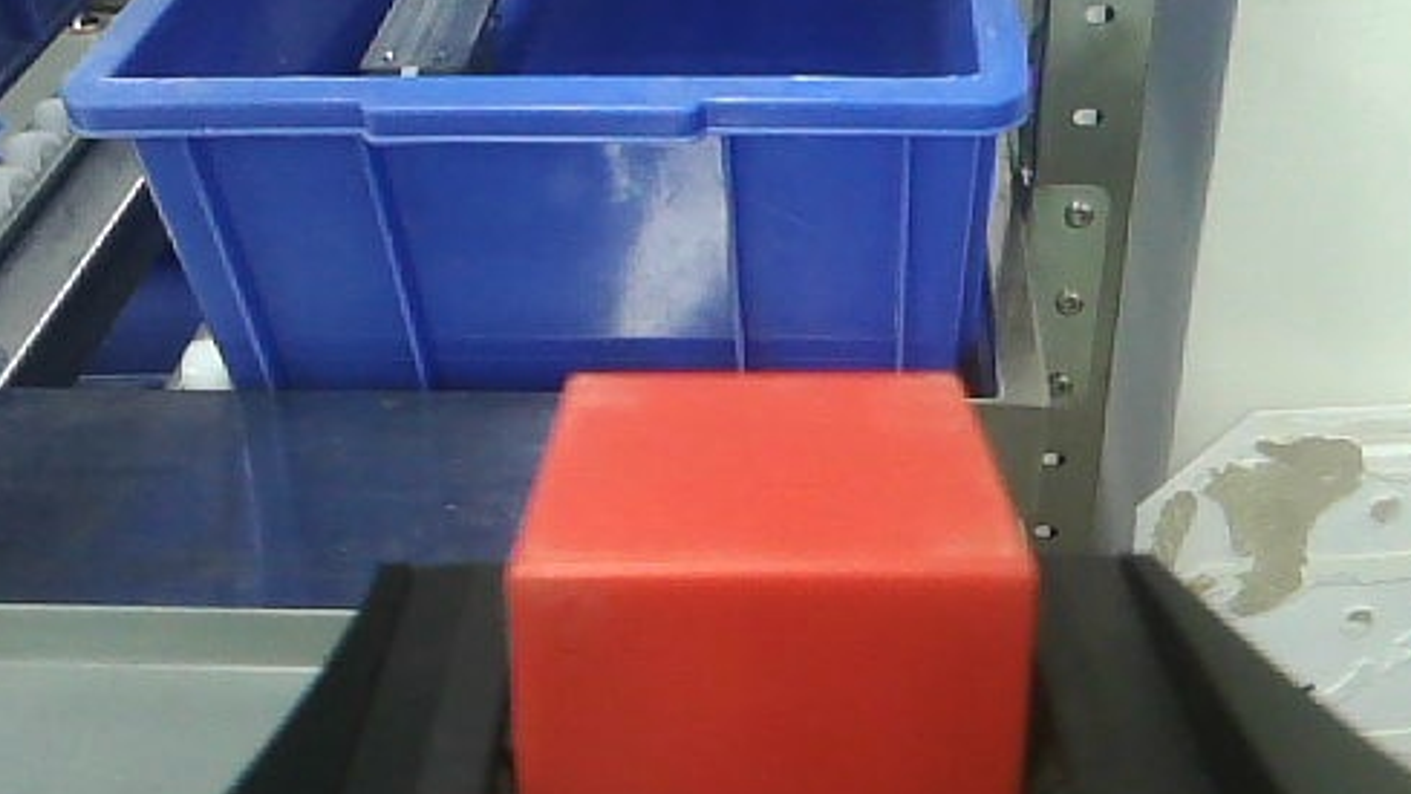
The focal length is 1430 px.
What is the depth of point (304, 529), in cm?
50.2
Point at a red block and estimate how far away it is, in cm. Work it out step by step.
Pixel: (777, 578)
Edges: (515, 684), (1028, 684)
Apparent size = 1028 - 515 = 513 px
Real size ≈ 3.3 cm
Depth = focal length × real size / apparent size = 1430 × 3.3 / 513 = 9.2 cm
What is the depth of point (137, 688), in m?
0.43
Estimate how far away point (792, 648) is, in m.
0.09
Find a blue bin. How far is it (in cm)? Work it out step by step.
Pixel: (719, 145)
Edges: (89, 56), (1021, 30)
Apparent size = √((1021 - 89)² + (56 - 30)²) = 932 px
Real size ≈ 33.8 cm
Depth = focal length × real size / apparent size = 1430 × 33.8 / 932 = 51.9 cm
